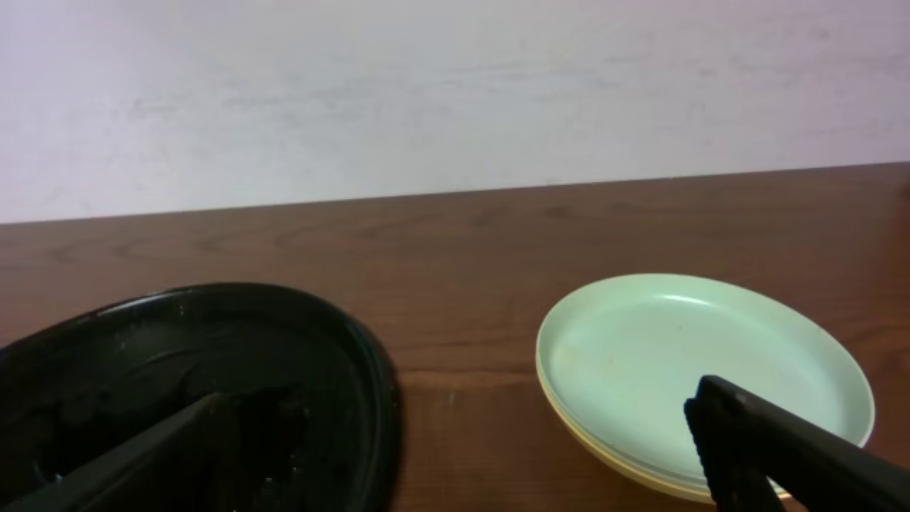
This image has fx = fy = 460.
the plate seen at 646,332 separation from fingertips: 28.2 cm
